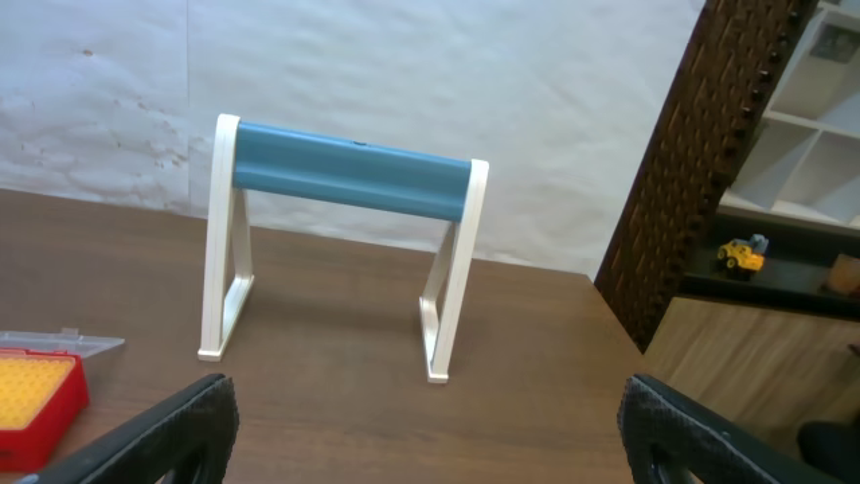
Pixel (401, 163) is 0.26 metres above the tabletop.
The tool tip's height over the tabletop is 0.35 metres.
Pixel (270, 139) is 0.26 metres above the tabletop.
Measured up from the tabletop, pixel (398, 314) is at 0.00 metres.
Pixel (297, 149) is 0.26 metres above the tabletop.
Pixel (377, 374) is 0.00 metres above the tabletop.
